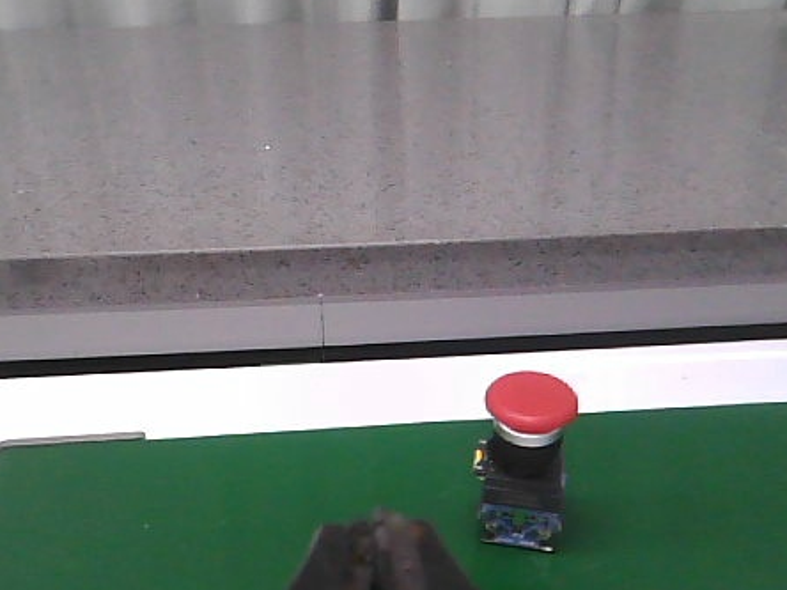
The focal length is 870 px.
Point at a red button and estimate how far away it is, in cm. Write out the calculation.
Location: (534, 403)
Opposite edges: (486, 403), (576, 403)
Size in the image = 576 - 486 = 90 px
Real size ≈ 3.8 cm
Distance = focal length * real size / size in the image = 870 * 3.8 / 90 = 36.7 cm
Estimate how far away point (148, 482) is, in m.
0.426
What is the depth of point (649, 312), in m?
0.632
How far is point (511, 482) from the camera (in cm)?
37.0
